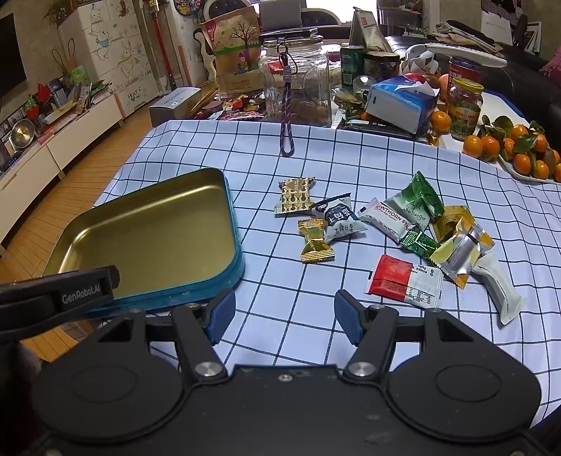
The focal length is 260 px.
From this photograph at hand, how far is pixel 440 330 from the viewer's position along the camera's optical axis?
74 mm

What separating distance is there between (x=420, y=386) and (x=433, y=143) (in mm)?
464

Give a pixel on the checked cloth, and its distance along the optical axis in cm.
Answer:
(350, 154), 37.8 cm

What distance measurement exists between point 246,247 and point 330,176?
0.162 metres

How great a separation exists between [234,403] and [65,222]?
4.564ft

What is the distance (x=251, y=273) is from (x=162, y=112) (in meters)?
0.453

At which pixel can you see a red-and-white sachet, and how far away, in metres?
[403,280], 0.233 metres

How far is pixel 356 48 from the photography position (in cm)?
47.0

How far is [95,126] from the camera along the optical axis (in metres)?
1.480

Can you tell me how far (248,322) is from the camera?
237 mm

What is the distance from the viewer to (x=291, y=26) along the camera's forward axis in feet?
6.286

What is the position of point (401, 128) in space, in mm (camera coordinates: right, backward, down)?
(200, -401, -178)

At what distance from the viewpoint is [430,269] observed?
235 millimetres

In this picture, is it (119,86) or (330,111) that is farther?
(119,86)

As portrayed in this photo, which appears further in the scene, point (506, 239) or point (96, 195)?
point (96, 195)

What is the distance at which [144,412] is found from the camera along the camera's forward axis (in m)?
0.037

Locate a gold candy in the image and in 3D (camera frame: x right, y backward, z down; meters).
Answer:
(315, 241), at (0.030, -0.275, 0.012)

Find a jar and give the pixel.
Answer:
[298, 84]

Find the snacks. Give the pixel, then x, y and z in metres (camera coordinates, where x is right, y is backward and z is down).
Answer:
(414, 224), at (0.151, -0.286, -0.007)

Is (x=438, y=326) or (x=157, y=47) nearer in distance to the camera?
(x=438, y=326)

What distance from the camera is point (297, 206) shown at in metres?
0.324

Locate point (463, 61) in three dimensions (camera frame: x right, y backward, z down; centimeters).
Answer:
(35.6, -35.6, -34.2)
